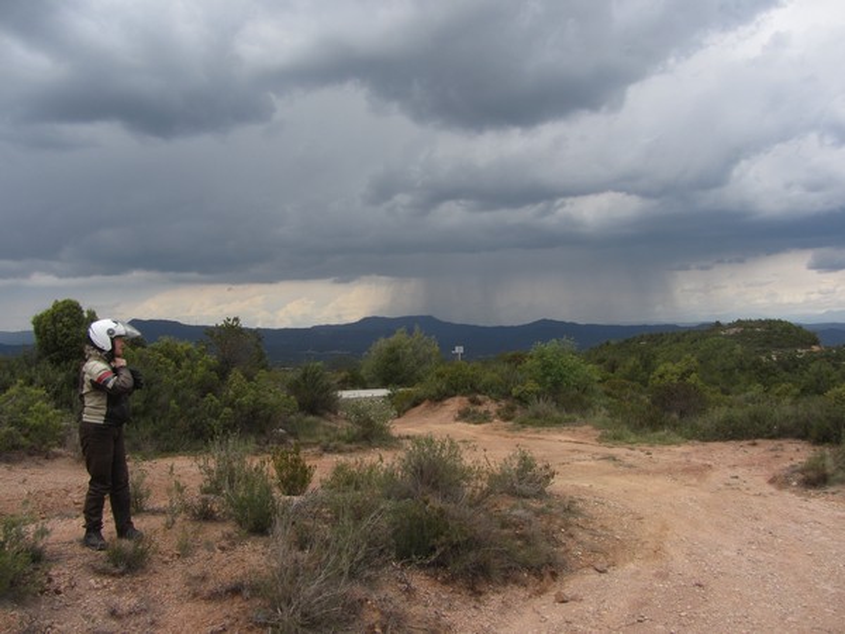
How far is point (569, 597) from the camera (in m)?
5.95
